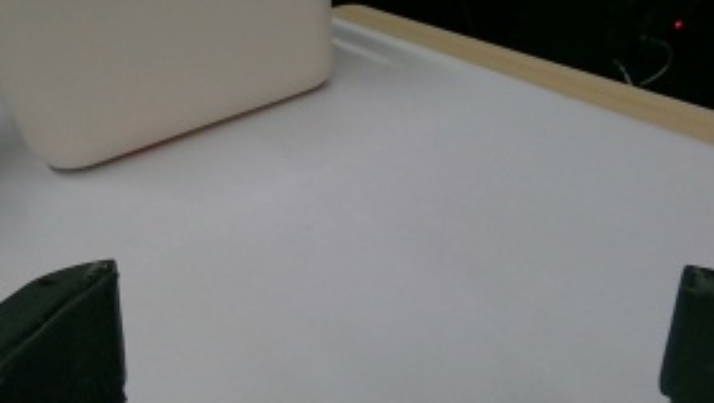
(1) Find the distance between the point at (480,396) and the camera. (Unit: centimeters) Answer in a sentence.
Solution: The estimated depth of the point at (480,396) from the camera is 21.2 centimetres.
(2) Depth to the point at (654,220), please. (Unit: centimeters) Answer in a sentence.
Solution: Along the camera's viewing axis, the point at (654,220) is 29.6 centimetres out.
(3) depth from camera for the point at (569,34)
(Unit: centimeters) Answer in a sentence.
Solution: The picture puts the point at (569,34) at a depth of 150.8 centimetres.
(4) What margin of depth does the point at (36,167) have over the point at (422,383) in centimeters? Answer in a sentence.
Solution: Relative to the point at (422,383), the point at (36,167) is further back by 17.1 centimetres.
(5) How much distance separates the camera from the point at (31,358) in centimeters? Answer in a sentence.
Solution: The picture puts the point at (31,358) at a depth of 6.4 centimetres.
